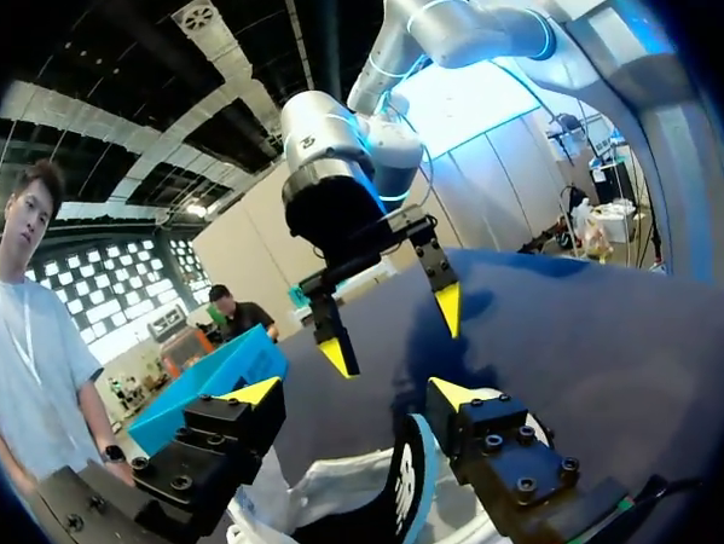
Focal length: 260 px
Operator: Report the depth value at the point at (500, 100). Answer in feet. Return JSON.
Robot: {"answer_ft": 4}
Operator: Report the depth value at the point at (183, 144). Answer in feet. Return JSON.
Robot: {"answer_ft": 10}
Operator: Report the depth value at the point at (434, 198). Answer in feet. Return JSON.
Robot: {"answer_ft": 7}
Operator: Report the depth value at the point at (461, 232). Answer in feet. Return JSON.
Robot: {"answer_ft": 7}
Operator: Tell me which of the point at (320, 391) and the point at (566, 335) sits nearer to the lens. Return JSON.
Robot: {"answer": "point at (566, 335)"}
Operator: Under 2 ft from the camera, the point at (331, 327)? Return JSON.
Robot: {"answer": true}
